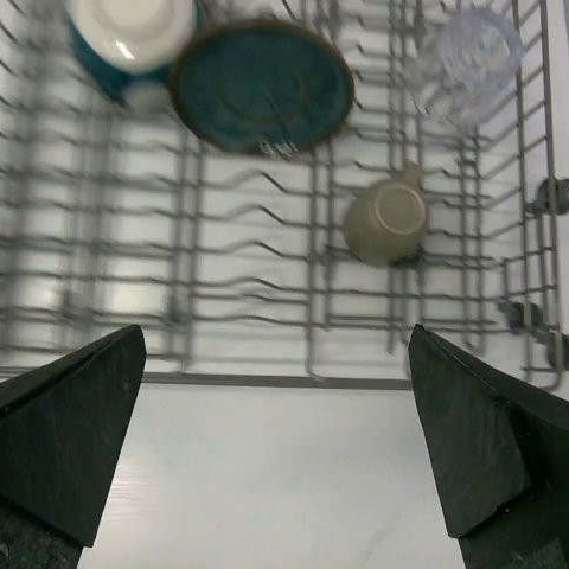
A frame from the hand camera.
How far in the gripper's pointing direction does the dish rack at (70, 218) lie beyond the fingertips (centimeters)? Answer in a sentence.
Projected onto the approach axis, the distance from the fingertips to the dish rack at (70, 218) comes to 20.2 centimeters.
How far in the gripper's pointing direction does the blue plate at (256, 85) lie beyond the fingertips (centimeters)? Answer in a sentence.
Projected onto the approach axis, the distance from the fingertips to the blue plate at (256, 85) comes to 25.7 centimeters.
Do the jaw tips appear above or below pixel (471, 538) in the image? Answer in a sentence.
The jaw tips appear above pixel (471, 538) in the image.
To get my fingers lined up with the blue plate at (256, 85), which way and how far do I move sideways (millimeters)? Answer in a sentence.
With respect to the gripper tips, the lateral displacement of the blue plate at (256, 85) is 23 millimeters to the left.
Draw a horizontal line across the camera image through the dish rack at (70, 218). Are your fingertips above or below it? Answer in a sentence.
The fingertips appear below the dish rack at (70, 218) in the camera image.
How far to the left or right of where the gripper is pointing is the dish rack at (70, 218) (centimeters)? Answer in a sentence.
The TCP must translate sideways to align with the dish rack at (70, 218), by 17.8 centimeters to the left.
